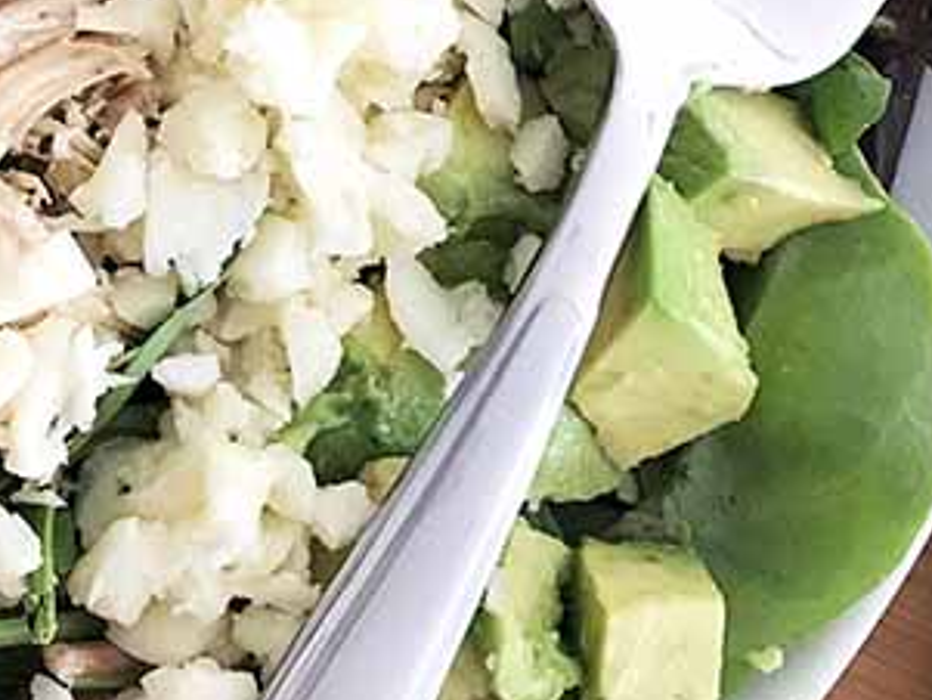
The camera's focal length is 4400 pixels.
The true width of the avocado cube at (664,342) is 0.016 meters.
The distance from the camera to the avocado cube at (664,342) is 0.441 meters.
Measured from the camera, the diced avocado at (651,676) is 0.434 meters away.
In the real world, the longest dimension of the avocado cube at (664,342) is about 0.027 meters.
